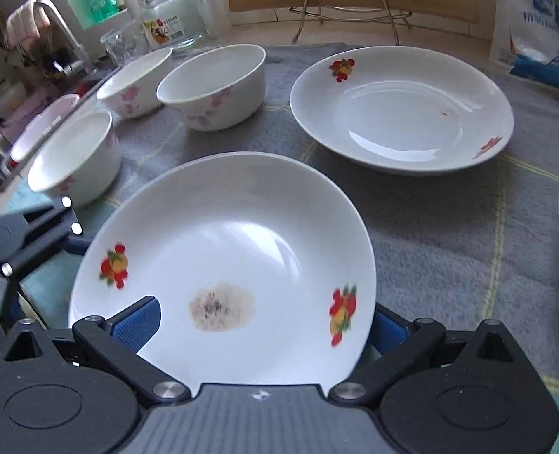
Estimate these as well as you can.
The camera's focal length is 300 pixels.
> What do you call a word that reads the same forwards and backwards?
It's called a palindrome.
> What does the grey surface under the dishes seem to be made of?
Fabric, like a cloth or towel
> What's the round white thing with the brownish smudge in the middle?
It's a white plate with small floral decorations.
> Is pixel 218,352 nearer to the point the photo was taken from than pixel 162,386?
no
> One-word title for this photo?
Dishes
